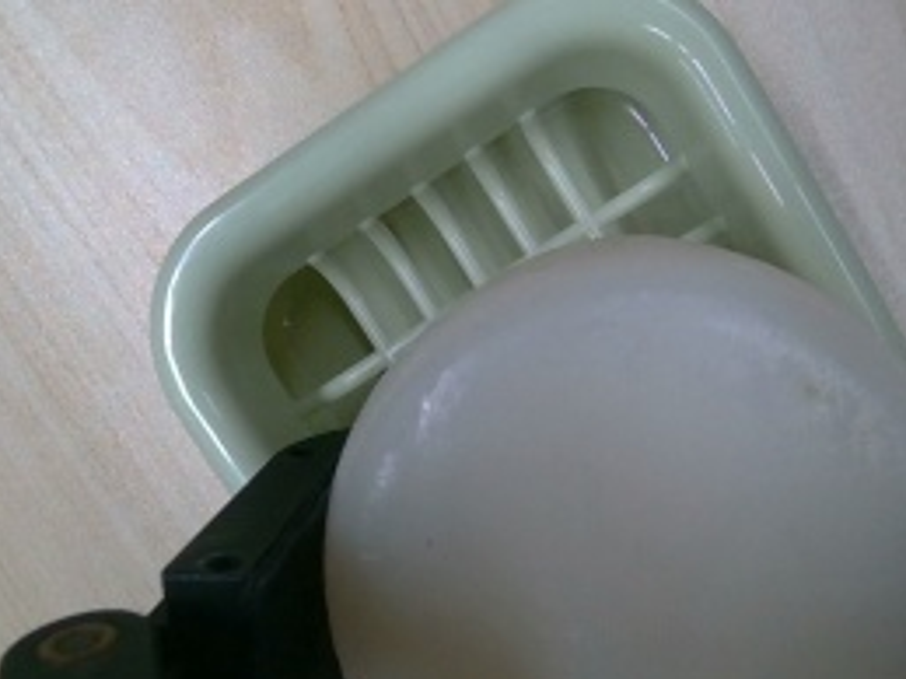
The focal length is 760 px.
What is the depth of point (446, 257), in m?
0.113
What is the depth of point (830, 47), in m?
0.118
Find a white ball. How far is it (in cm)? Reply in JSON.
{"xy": [655, 530], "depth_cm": 6.9}
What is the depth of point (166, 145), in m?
0.124
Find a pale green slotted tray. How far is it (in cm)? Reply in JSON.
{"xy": [582, 127], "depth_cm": 11.1}
